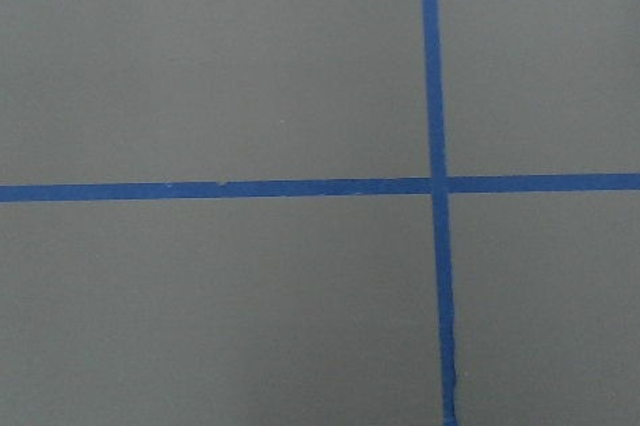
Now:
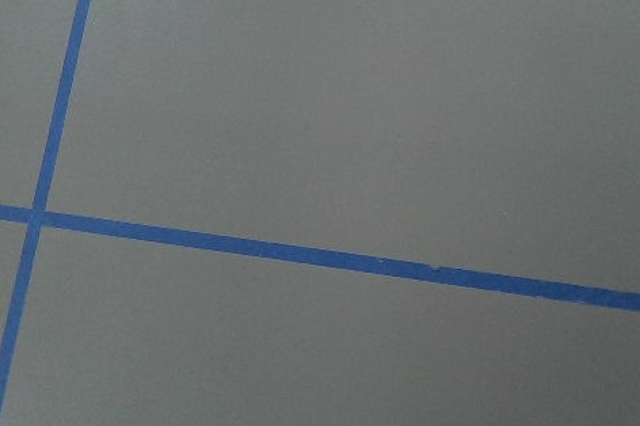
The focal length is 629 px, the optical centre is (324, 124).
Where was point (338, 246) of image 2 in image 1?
[124, 177]
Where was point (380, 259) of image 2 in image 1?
[168, 184]
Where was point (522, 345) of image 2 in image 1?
[310, 242]
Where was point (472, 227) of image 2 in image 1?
[254, 139]
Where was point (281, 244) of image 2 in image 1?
[66, 185]
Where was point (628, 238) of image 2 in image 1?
[396, 128]
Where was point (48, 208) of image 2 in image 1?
out of view
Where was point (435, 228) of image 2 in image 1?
[219, 146]
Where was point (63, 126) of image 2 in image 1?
out of view
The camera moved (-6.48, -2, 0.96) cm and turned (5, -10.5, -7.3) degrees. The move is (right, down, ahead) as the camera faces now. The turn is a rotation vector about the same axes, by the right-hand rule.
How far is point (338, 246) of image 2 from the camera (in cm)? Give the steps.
In image 1: (124, 177)
Lens distortion: small
With the camera's turn undone = (124, 177) rotated by (-5, 10.5, 7.3) degrees = (235, 212)
Disparity in x = 235 - 338 = -103 px
Pixels from centre = 235 - 324 = -89 px
Depth = (focal length · move right - pixels from centre · move ahead) / disparity = (629 · (-6.48) - (-89) · 0.96) / (-103) = (-4075.92 - (-85.44)) / (-103) = -3990.48 / (-103) = 38.7 cm
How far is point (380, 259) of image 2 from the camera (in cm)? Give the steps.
In image 1: (168, 184)
Lens distortion: small
With the camera's turn undone = (168, 184) rotated by (-5, 10.5, 7.3) degrees = (275, 225)
Disparity in x = 275 - 380 = -105 px
Pixels from centre = 275 - 324 = -49 px
Depth = (focal length · move right - pixels from centre · move ahead) / disparity = (629 · (-6.48) - (-49) · 0.96) / (-105) = (-4075.92 - (-47.04)) / (-105) = -4028.88 / (-105) = 38.4 cm
